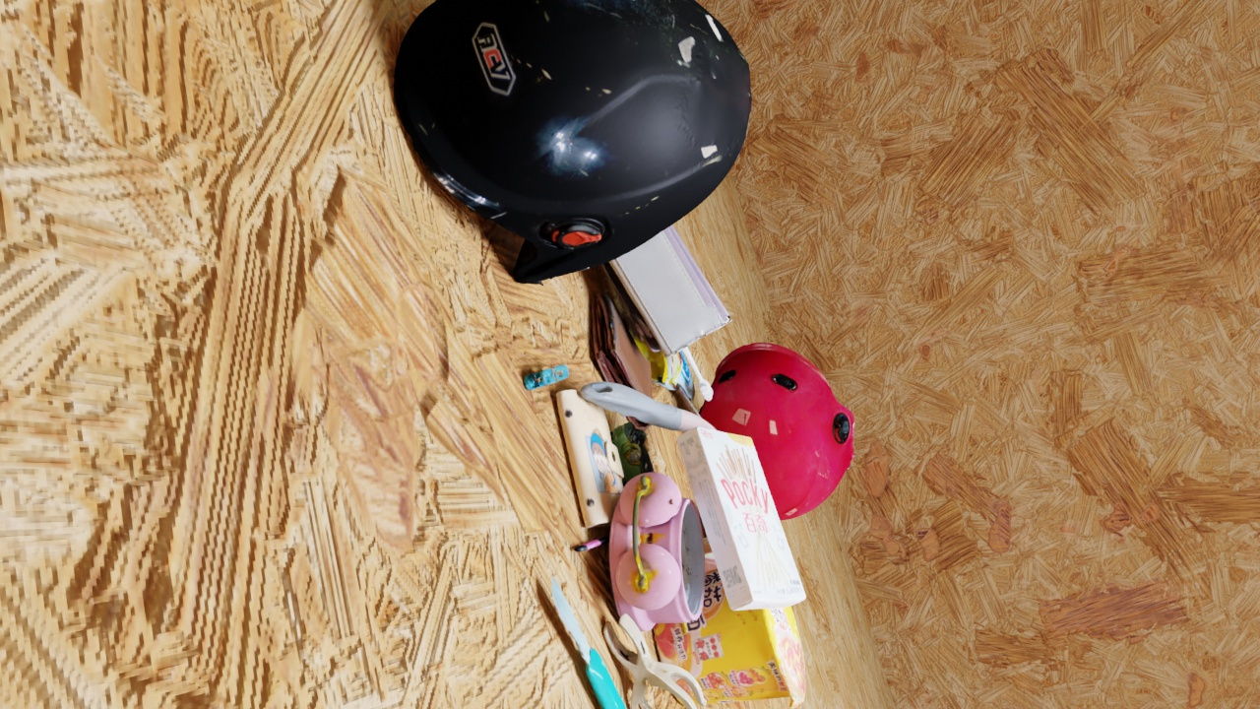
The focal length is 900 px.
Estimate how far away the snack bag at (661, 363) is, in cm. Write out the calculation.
Opposite edges: (631, 331), (691, 399)
True span: about 11.4 cm
Span in pixels = sqrt((691 - 631)^2 + (399 - 331)^2) = 91 px
Depth = focal length * true span / span in pixels = 900 * 11.4 / 91 = 112.7 cm
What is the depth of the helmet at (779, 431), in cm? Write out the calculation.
Opposite edges: (730, 352), (835, 489)
True span: about 22.3 cm
Span in pixels = sqrt((835 - 730)^2 + (489 - 352)^2) = 173 px
Depth = focal length * true span / span in pixels = 900 * 22.3 / 173 = 116.0 cm
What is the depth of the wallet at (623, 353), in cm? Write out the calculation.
Opposite edges: (593, 299), (652, 398)
True span: about 12.2 cm
Span in pixels = sqrt((652 - 593)^2 + (398 - 299)^2) = 115 px
Depth = focal length * true span / span in pixels = 900 * 12.2 / 115 = 95.5 cm
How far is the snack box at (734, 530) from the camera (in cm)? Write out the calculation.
Opposite edges: (709, 428), (769, 609)
True span: about 16.5 cm
Span in pixels = sqrt((769 - 709)^2 + (609 - 428)^2) = 191 px
Depth = focal length * true span / span in pixels = 900 * 16.5 / 191 = 77.7 cm
